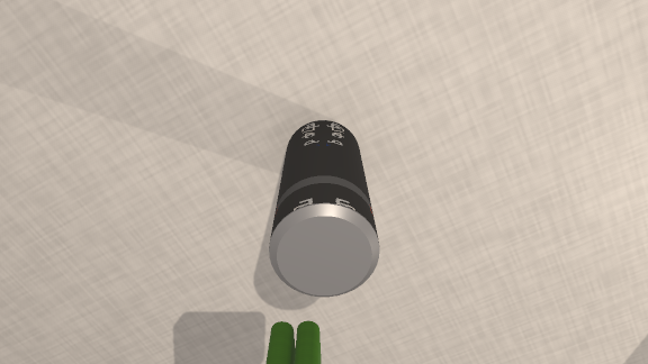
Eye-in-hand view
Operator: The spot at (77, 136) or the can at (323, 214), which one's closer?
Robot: can at (323, 214)
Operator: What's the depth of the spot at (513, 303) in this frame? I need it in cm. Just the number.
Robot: 40.3
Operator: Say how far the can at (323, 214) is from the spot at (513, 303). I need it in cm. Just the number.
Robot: 26.6
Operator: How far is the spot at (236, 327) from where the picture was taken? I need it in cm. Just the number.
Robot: 41.1
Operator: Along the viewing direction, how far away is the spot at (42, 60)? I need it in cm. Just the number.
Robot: 31.4
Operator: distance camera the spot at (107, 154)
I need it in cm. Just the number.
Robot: 34.2
